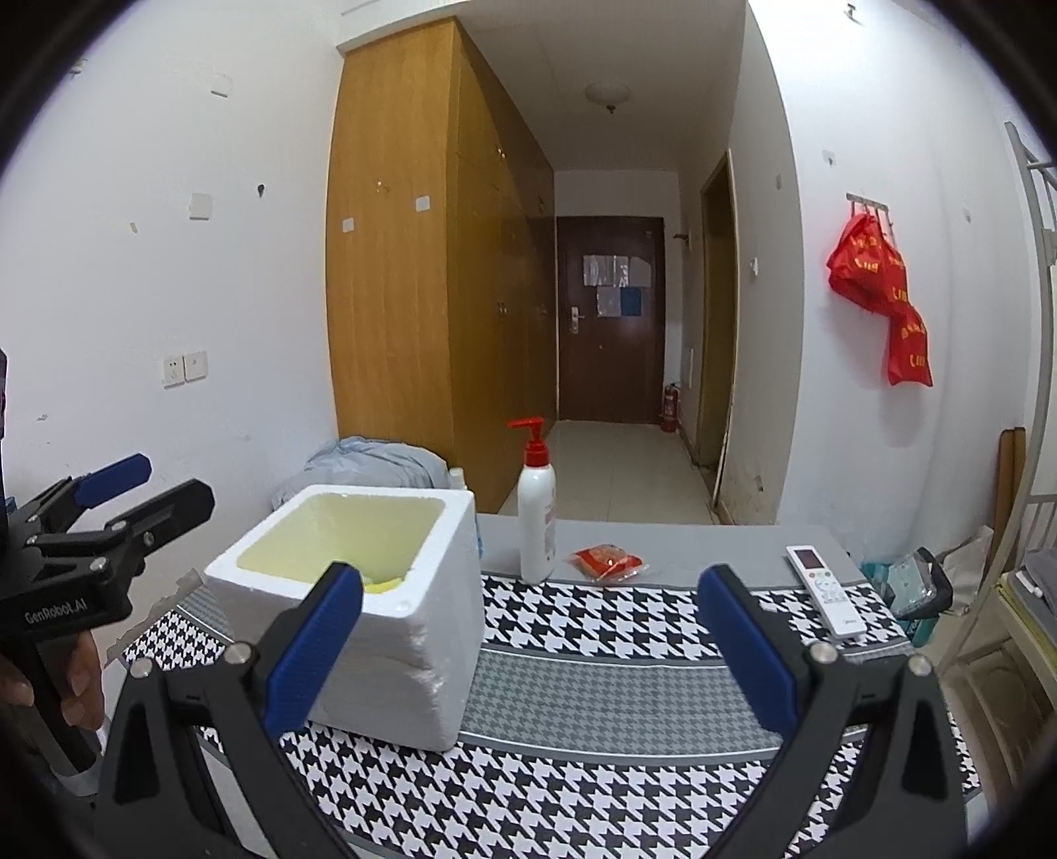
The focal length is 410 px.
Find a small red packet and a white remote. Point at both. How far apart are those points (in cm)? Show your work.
Small red packet: at (606, 562), depth ≈ 47.8 cm
White remote: at (824, 590), depth ≈ 37.4 cm
Offset in the image plane ≈ 26.6 cm
Depth offset = 47.8 − 37.4 = 10.4 cm
Distance = √(offset in the image plane² + depth offset²) = √(26.6² + 10.4²) = 28.6 cm
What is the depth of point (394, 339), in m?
1.513
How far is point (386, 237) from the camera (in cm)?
137.8
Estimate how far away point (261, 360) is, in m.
1.206
